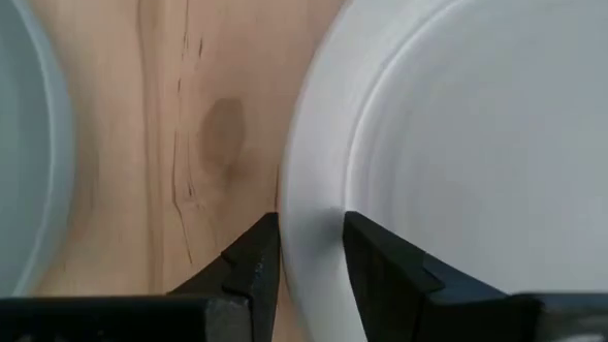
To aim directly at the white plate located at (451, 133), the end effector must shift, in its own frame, up.
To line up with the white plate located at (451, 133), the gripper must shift right.
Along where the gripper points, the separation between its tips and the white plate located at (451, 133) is 13 millimetres.
